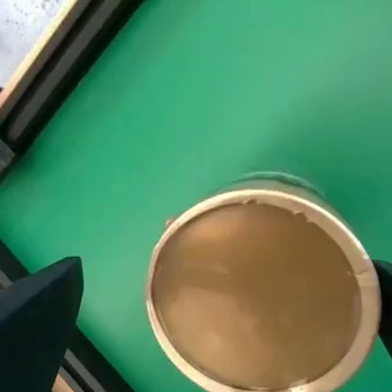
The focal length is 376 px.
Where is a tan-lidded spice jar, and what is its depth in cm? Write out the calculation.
Pixel: (263, 303)
Endpoints: (170, 360), (355, 236)
Size in the image = sqrt((355 - 170)^2 + (360 - 236)^2) = 223 px
Physical size: about 5.6 cm
Distance = focal length * physical size / size in the image = 376 * 5.6 / 223 = 9.4 cm
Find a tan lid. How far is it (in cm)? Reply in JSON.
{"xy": [368, 277], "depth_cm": 8.6}
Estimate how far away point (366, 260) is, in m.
0.09
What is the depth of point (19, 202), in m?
0.24
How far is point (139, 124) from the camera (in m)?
0.21
